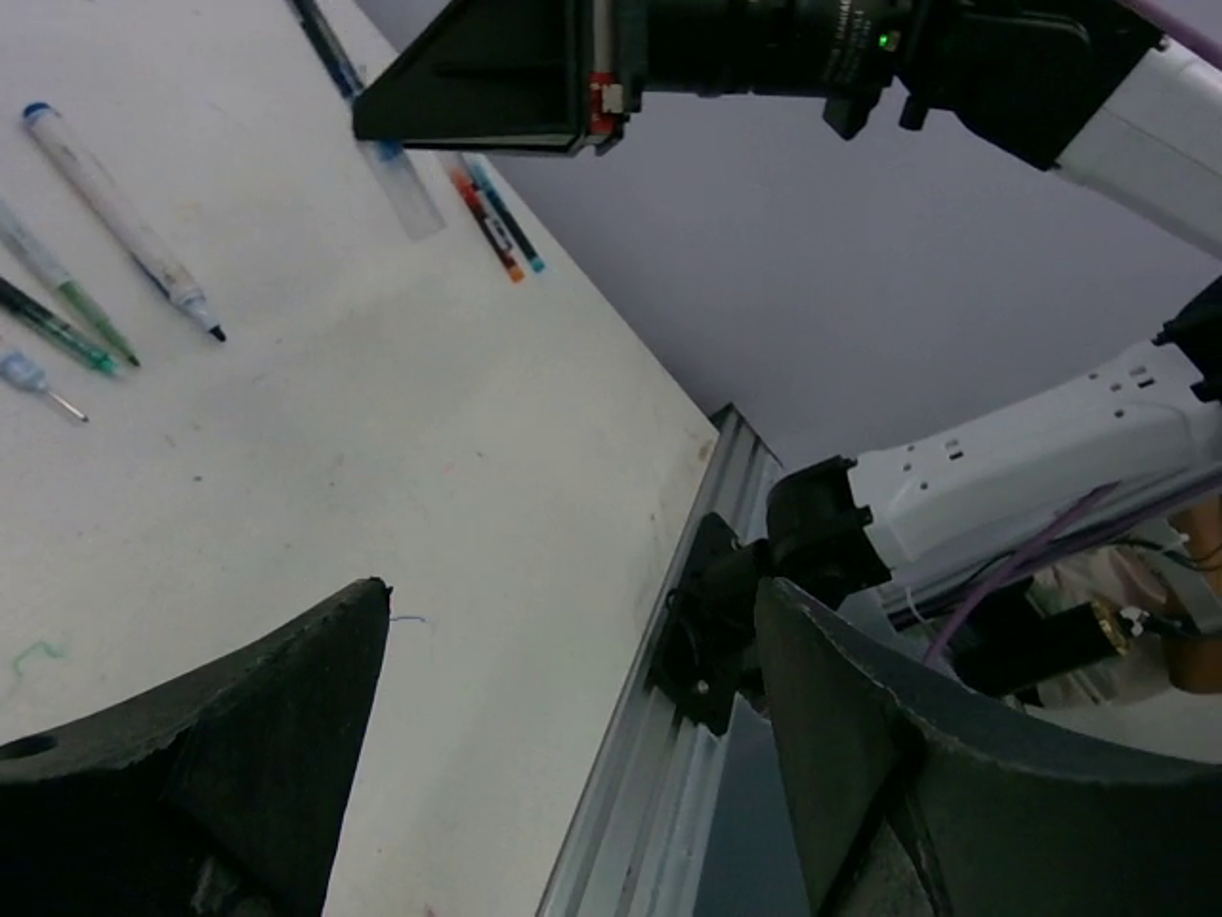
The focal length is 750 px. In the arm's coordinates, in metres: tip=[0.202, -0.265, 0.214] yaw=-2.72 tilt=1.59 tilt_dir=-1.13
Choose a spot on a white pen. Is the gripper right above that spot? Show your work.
White pen: pixel (48, 128)
Where the gripper would land: (189, 837)
Offset right in the picture ≈ -0.177 m
Offset up in the picture ≈ 0.272 m
Picture right, in the arm's axes = (cos(yaw), sin(yaw)) = (cos(-2.72), sin(-2.72)) = (-0.912, -0.409)
Picture up, in the arm's axes = (-sin(yaw), cos(yaw)) = (0.409, -0.912)
Move = offset right × picture right + offset up × picture up = -0.177 × (-0.912, -0.409) + 0.272 × (0.409, -0.912) = (0.273, -0.176) m
Goal = tip + move = (0.202, -0.265) + (0.273, -0.176) = (0.475, -0.441) m
Length of the move = √(0.273² + (-0.176)²) = 0.325 m
Lined up (within 0.02 m)? 0.325 ≥ 0.02, so no
